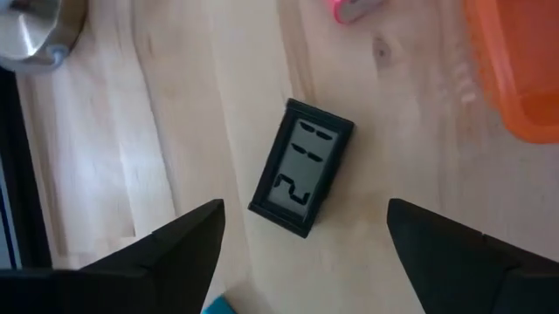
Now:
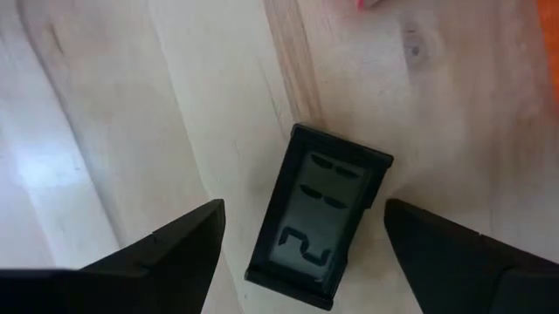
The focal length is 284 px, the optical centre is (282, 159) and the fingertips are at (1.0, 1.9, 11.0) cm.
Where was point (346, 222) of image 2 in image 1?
[322, 172]
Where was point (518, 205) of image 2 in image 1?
[462, 167]
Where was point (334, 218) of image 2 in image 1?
[313, 169]
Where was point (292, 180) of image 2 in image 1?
[286, 140]
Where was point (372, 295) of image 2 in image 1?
[346, 239]
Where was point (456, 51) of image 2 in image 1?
[412, 53]
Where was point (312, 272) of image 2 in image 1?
[296, 210]
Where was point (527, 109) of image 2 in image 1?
[465, 95]
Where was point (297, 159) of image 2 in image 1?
[290, 123]
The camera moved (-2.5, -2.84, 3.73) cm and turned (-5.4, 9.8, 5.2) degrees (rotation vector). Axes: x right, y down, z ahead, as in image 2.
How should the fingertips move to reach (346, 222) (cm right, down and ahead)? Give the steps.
Same point in image 1: (322, 172)
Lens distortion: small
With the camera's turn undone = (322, 172) rotated by (5.4, -9.8, -5.2) degrees = (273, 144)
Parallax in y = 144 - 222 = -78 px
Pixels from centre = 144 - 159 = -15 px
Depth = (focal length × move down - pixels from centre × move ahead) / parallax = (284 × (-2.84) - (-15) × 3.73) / (-78) = (-806.56 - (-55.95)) / (-78) = -750.61 / (-78) = 9.6 cm
Right of the camera = (x - centre x) × depth / focal length = (346 - 282) × 9.6 / 284 = 2.2 cm
Down from the camera = (y - centre y) × depth / focal length = (222 - 159) × 9.6 / 284 = 2.1 cm
Offset = (right, down, depth) - fingertips = (2.2, 2.1, 9.6) - (1.0, 1.9, 11.0) = (1.2, 0.2, -1.4) cm
Would the fingertips close on that exact spot? yes
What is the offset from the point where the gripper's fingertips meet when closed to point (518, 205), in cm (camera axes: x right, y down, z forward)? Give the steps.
Same point in image 1: (462, 167)
Lens distortion: small
With the camera's turn undone = (462, 167) rotated by (5.4, -9.8, -5.2) degrees = (399, 128)
Parallax in x = 399 - 518 = -119 px
Pixels from centre = 399 - 282 = 117 px
Depth = (focal length × move right - pixels from centre × move ahead) / parallax = (284 × (-2.5) - 117 × 3.73) / (-119) = (-710 - 436.41) / (-119) = -1146.41 / (-119) = 9.6 cm
Right of the camera ≈ 8.1 cm
Down from the camera ≈ 1.6 cm
Offset = (right, down, depth) - fingertips = (8.1, 1.6, 9.6) - (1.0, 1.9, 11.0) = (7.1, -0.3, -1.4) cm
Would the fingertips close on that exact spot? no
